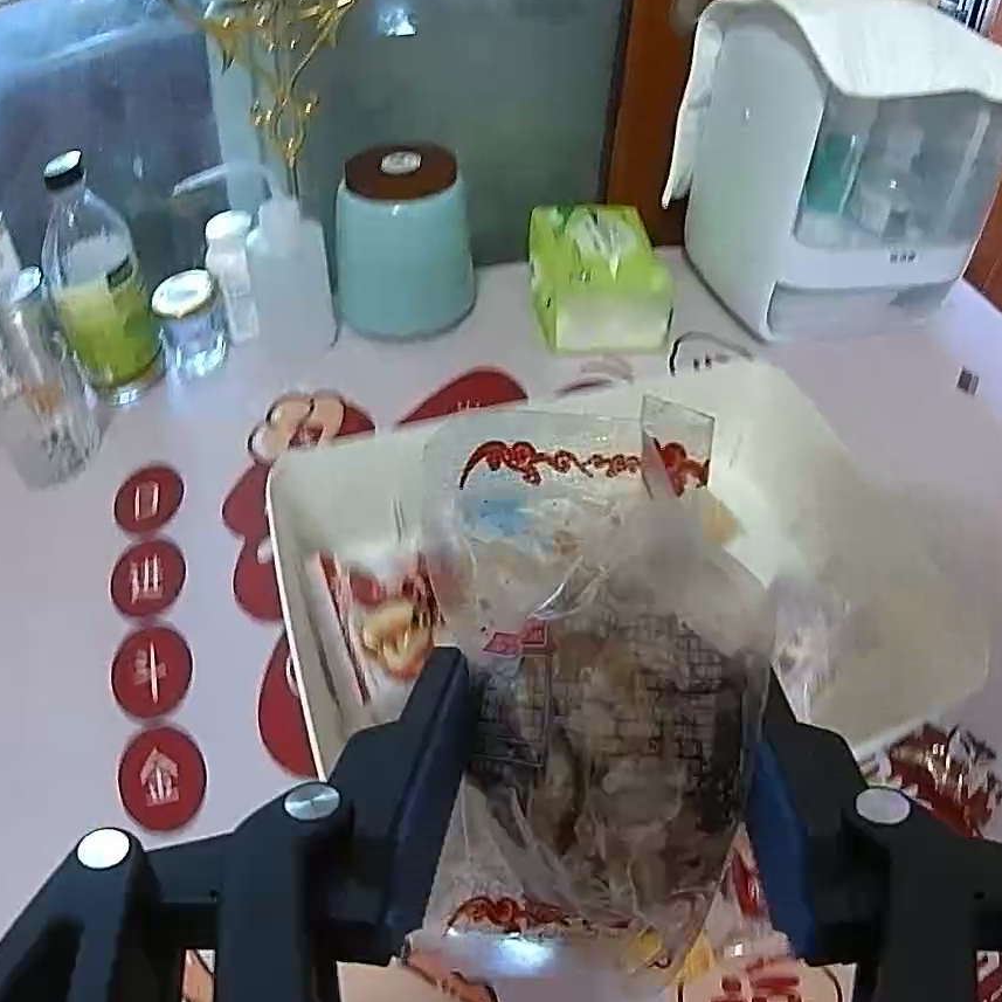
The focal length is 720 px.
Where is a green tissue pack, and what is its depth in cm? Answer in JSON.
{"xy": [596, 273], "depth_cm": 52.5}
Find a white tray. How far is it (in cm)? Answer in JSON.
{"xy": [871, 582], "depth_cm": 38.9}
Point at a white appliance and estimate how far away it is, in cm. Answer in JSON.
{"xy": [847, 161], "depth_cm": 48.4}
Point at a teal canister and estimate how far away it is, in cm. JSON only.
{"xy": [403, 243], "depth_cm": 48.9}
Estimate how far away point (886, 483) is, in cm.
50.7
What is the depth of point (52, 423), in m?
0.432
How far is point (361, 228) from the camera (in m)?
0.480
